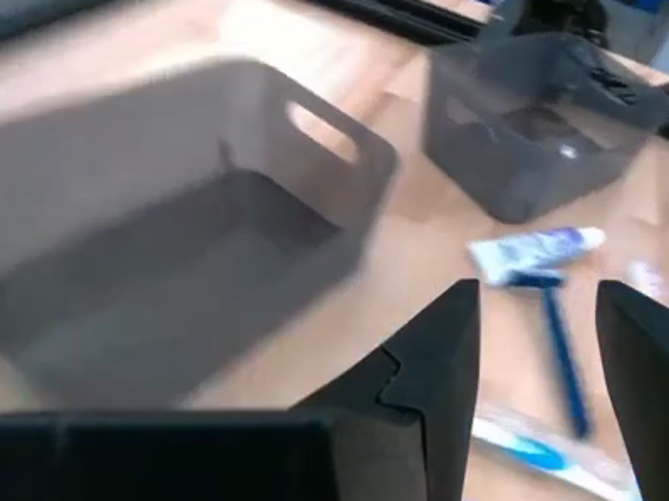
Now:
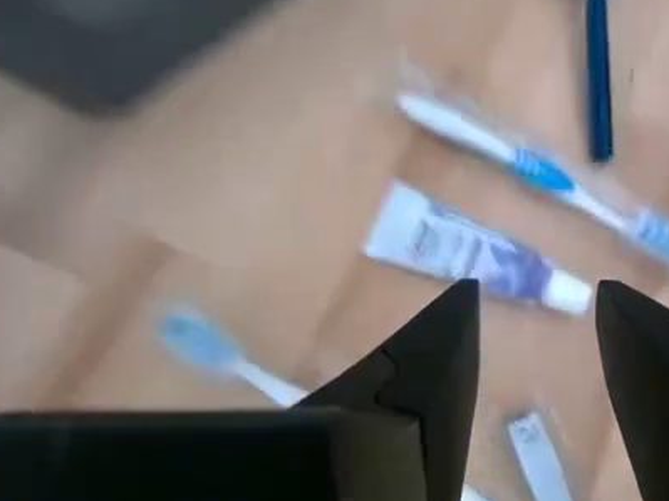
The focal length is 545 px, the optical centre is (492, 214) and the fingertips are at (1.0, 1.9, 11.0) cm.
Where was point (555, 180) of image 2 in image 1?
[550, 459]
